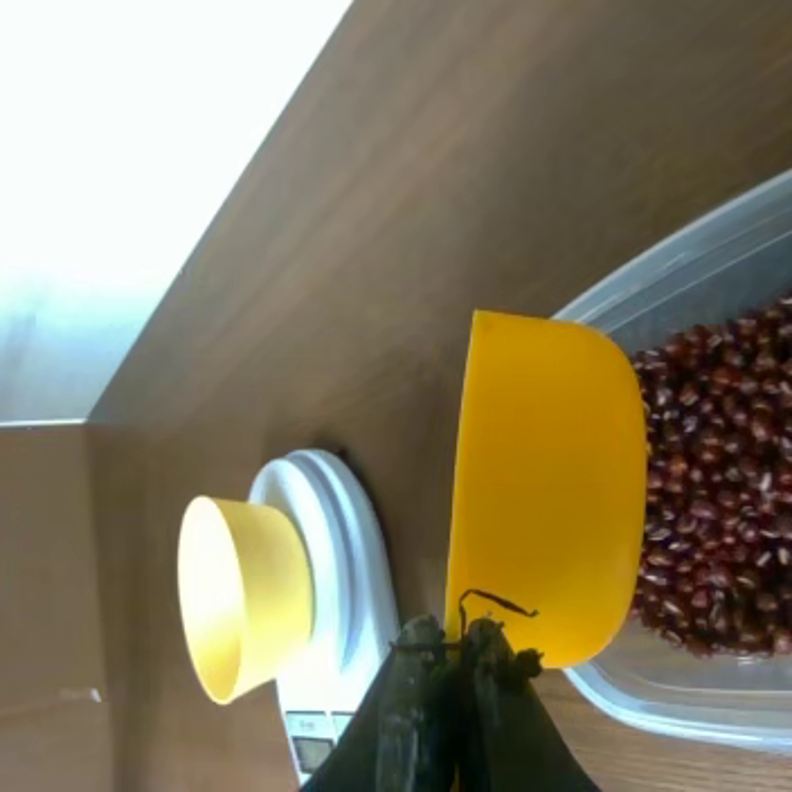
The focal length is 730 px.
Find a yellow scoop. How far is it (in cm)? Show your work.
Location: (550, 475)
Endpoints: (454, 484), (643, 499)
Size in the image = √((643 − 454)² + (499 − 484)²) = 190 px
Actual size ≈ 3.0 cm
Distance from the camera = focal length × actual size / size in the image = 730 × 3.0 / 190 = 11.5 cm
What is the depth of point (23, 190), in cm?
57.9
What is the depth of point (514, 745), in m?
0.061
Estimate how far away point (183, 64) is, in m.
0.481
